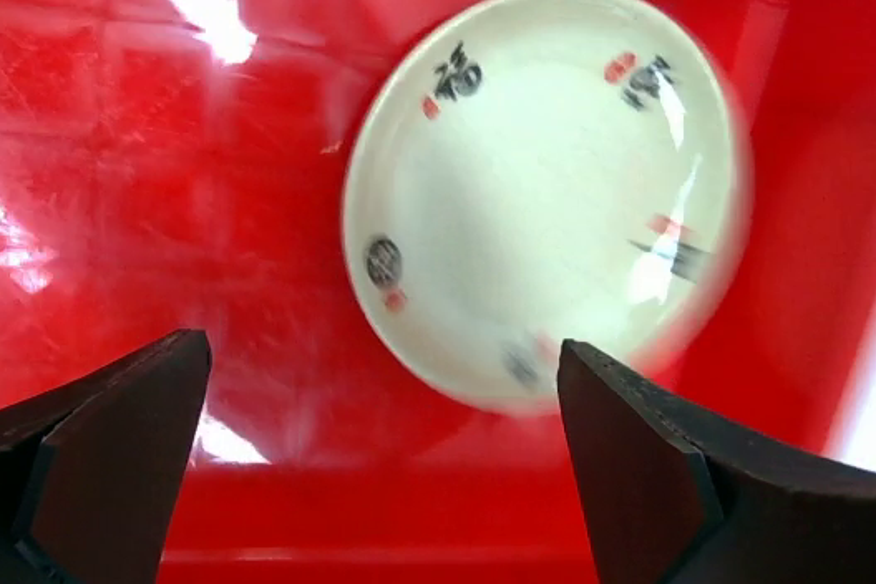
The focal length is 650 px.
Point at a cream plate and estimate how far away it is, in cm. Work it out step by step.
Location: (538, 189)
Edges: (349, 272), (733, 119)
Size in the image = sqrt((733 - 349)^2 + (272 - 119)^2) = 413 px
Real size: about 14.6 cm
Depth = focal length * real size / size in the image = 650 * 14.6 / 413 = 23.0 cm
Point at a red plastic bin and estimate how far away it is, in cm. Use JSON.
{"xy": [123, 206], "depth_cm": 22.2}
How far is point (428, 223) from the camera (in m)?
0.230
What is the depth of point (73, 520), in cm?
9.2
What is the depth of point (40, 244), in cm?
22.0
